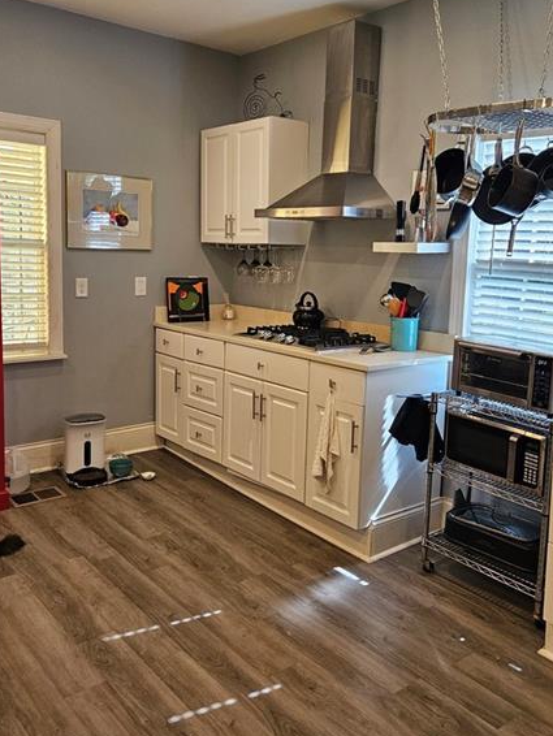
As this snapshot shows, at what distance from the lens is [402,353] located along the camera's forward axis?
3483 millimetres

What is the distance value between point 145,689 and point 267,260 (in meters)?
3.03

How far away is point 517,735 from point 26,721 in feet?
5.03

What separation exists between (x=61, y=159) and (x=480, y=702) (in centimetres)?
366

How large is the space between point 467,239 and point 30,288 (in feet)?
8.61

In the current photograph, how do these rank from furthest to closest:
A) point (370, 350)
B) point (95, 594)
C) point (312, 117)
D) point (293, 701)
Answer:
point (312, 117), point (370, 350), point (95, 594), point (293, 701)

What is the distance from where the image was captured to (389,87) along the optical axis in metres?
3.67

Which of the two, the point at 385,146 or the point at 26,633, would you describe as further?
the point at 385,146

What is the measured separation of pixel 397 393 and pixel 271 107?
2.41m

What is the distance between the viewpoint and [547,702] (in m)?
2.27

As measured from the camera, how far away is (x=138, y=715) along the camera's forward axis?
2191 millimetres

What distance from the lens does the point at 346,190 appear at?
12.1 feet

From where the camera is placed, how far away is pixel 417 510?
3462mm

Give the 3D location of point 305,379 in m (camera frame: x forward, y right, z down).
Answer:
(3.41, 0.15, 0.05)

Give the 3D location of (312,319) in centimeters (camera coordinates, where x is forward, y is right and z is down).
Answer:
(402, 22, -30)

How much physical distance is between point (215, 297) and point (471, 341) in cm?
252

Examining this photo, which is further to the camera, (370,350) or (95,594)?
(370,350)

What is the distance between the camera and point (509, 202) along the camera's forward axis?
2576mm

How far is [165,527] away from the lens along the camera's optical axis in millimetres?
3567

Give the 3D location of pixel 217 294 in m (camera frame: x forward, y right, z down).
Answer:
(5.00, -0.44, -0.56)

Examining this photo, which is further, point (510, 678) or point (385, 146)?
point (385, 146)

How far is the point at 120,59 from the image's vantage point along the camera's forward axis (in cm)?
424

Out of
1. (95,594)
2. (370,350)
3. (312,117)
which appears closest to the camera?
(95,594)
